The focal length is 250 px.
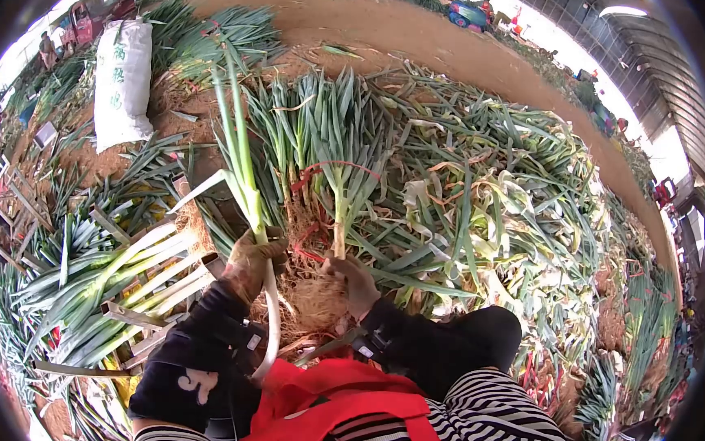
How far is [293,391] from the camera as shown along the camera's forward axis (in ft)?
1.18

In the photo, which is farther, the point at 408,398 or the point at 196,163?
the point at 196,163

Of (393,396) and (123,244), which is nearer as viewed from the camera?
(393,396)

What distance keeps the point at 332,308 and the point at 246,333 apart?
168 millimetres

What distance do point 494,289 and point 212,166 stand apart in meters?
1.24

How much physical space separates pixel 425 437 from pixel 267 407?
274mm

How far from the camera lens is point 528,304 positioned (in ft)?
2.69

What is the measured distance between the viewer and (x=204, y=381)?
22.4cm

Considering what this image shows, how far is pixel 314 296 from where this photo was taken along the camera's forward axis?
42.9 centimetres

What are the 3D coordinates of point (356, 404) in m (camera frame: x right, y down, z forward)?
(0.006, 0.213, 0.233)

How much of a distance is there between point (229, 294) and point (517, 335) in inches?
20.72

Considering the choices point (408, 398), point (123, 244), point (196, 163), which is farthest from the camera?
point (196, 163)

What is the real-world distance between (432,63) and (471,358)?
2.39 metres

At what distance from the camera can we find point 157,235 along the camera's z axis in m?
0.56

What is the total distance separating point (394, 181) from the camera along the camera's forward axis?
1.04 metres

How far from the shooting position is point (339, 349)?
0.70 meters

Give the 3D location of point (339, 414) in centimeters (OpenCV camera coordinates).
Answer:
(-1.2, 20.8, 20.9)

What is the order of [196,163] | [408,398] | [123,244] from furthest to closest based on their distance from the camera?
[196,163] → [123,244] → [408,398]

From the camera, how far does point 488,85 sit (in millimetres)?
2071

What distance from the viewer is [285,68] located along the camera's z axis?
53.81 inches

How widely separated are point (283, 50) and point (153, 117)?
1055 millimetres

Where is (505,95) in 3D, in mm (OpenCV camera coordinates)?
(1748, -1438, 2197)

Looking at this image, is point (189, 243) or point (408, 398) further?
point (189, 243)
